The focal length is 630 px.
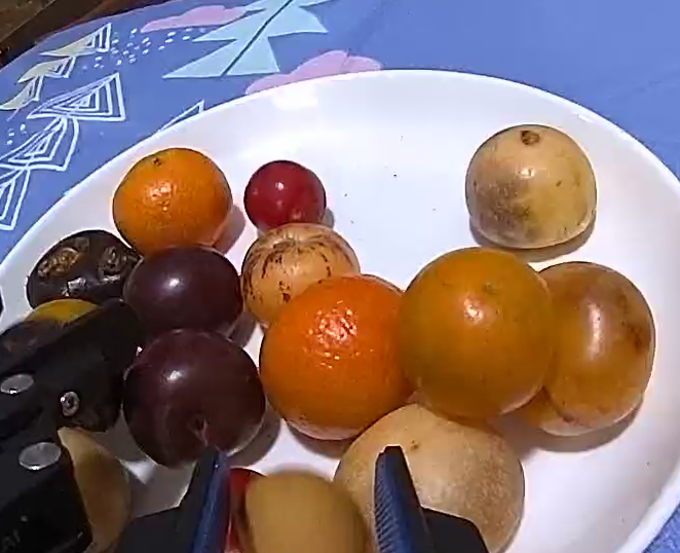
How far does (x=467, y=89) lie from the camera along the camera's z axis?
0.255 m

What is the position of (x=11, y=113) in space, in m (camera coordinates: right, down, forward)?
(-0.258, -0.132, 0.442)

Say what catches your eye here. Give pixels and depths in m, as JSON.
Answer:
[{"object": "small yellow-tan fruit", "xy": [301, 537], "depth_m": 0.116}]

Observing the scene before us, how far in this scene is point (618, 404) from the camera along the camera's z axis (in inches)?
5.49

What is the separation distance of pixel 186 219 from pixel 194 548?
0.529 feet

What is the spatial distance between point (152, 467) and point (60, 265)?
9.0 centimetres

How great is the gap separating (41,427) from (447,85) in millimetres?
212

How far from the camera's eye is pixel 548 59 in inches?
12.60

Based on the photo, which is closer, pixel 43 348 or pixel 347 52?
pixel 43 348

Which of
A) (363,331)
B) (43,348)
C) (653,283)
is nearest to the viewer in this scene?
(43,348)

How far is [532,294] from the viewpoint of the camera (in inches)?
5.15

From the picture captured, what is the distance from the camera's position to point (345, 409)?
0.498 ft

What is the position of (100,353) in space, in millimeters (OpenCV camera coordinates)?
(-56, 18, 139)

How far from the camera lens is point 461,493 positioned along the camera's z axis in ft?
0.412

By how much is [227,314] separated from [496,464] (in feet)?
0.326

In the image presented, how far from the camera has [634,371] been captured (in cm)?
13.8

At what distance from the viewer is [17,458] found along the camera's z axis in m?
0.091
